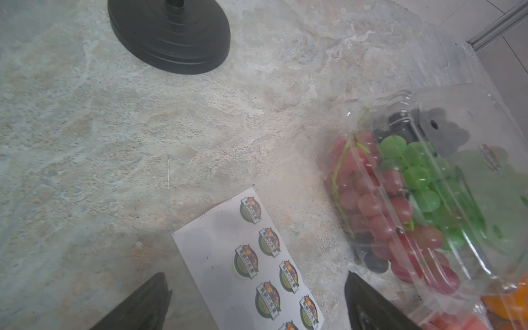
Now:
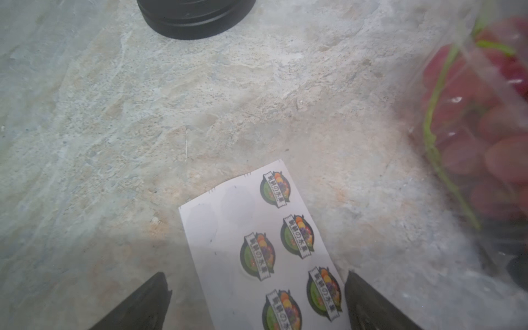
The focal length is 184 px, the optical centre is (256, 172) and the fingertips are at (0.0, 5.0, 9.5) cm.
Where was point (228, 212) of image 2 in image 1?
[219, 232]
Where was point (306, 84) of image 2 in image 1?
[266, 135]
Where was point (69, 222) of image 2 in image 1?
[21, 253]
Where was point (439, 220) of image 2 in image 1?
[337, 234]
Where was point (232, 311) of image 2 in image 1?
[231, 307]
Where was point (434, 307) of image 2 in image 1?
[334, 286]
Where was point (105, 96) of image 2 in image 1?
[65, 107]
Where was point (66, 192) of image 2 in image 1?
[12, 217]
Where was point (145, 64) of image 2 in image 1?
[118, 83]
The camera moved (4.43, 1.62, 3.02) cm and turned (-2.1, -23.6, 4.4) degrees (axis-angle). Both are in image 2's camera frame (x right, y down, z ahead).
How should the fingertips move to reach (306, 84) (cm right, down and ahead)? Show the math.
Same point in image 1: (266, 135)
Lens distortion: small
Without the rotation = (266, 135) rotated by (2.1, 23.6, -4.4) degrees = (345, 119)
Parallax in x = 345 - 306 = 39 px
Pixels from centre = 345 - 256 = 89 px
Depth = (focal length * move right - pixels from centre * move ahead) / parallax = (184 * 4.43 - 89 * 3.02) / 39 = (815.12 - 268.78) / 39 = 546.34 / 39 = 14.0 cm
Right of the camera: about 3.8 cm
Down from the camera: about -6.3 cm
From the fingertips = (right, down, depth) - fingertips = (3.8, -6.3, 14.0) - (0.0, 5.0, 9.5) = (3.8, -11.3, 4.5) cm
Between the fingers? no
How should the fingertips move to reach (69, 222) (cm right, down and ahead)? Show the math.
Same point in image 1: (21, 253)
Lens distortion: small
Without the rotation = (21, 253) rotated by (2.1, 23.6, -4.4) degrees = (162, 233)
Parallax in x = 162 - 69 = 93 px
Pixels from centre = 162 - 256 = -94 px
Depth = (focal length * move right - pixels from centre * move ahead) / parallax = (184 * 4.43 - (-94) * 3.02) / 93 = (815.12 - (-283.88)) / 93 = 1099 / 93 = 11.8 cm
Right of the camera: about -12.0 cm
Down from the camera: about 3.0 cm
From the fingertips = (right, down, depth) - fingertips = (-12.0, 3.0, 11.8) - (0.0, 5.0, 9.5) = (-12.0, -2.0, 2.3) cm
Between the fingers? no
